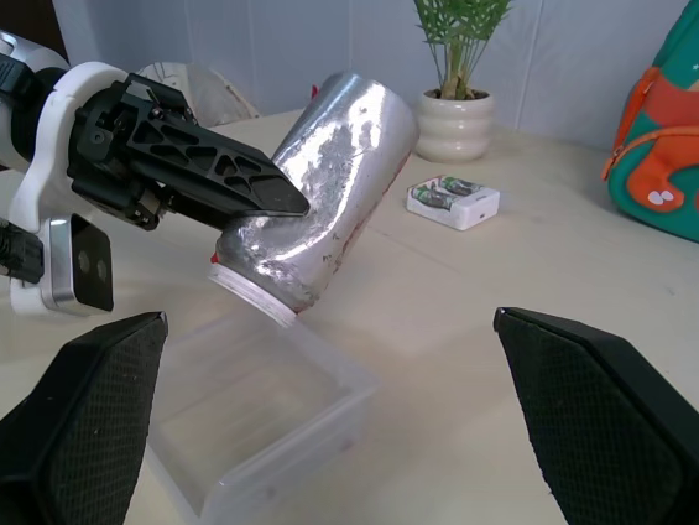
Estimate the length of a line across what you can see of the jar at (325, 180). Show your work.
Real size ≈ 10.3 cm
Edges: (254, 291), (386, 88)
Size in pixels = √((386 − 254)² + (291 − 88)²) = 242 px
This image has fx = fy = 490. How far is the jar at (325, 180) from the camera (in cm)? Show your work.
Distance = focal length × real size / size in pixels = 490 × 10.3 / 242 = 20.9 cm
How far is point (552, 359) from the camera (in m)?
0.082
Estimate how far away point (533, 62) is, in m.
0.715
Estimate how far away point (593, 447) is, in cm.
7.0
